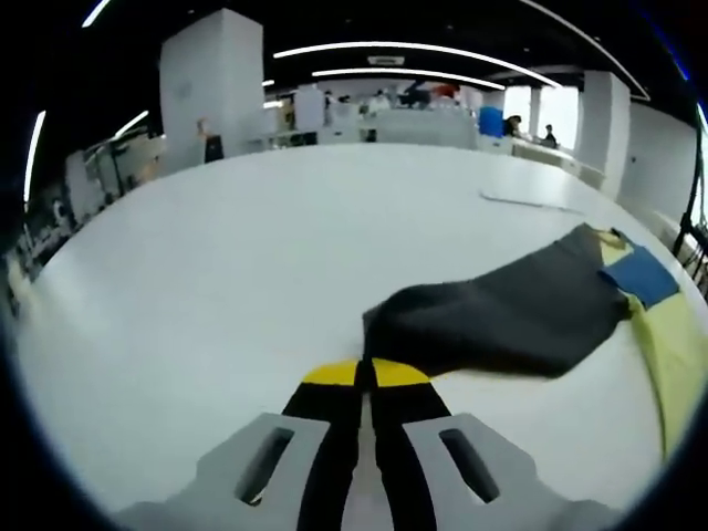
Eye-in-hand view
From where the picture was taken, the spot at (539, 125) is about 150.0 in away.
Between the spot at (460, 142) and the dark grey sleeve at pixel (498, 315), the more distant from the lens is the spot at (460, 142).
The camera sees the spot at (375, 245) at a depth of 9.9 in.
Between the spot at (206, 312) and the spot at (516, 363), the lens is nearest to the spot at (516, 363).
The spot at (491, 164) has a depth from the camera of 25.2 in.
